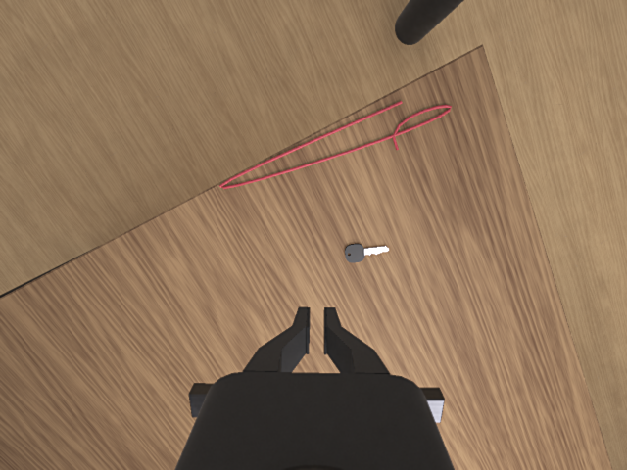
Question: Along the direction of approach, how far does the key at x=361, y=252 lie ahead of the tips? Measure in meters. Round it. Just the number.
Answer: 0.23

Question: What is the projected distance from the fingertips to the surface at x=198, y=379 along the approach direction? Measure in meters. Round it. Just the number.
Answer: 0.23

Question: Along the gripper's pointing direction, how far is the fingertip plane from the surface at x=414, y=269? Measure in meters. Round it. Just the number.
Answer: 0.24

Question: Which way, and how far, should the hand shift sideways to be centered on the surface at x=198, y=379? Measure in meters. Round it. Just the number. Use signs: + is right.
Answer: -0.17

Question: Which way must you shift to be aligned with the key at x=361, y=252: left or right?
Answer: right

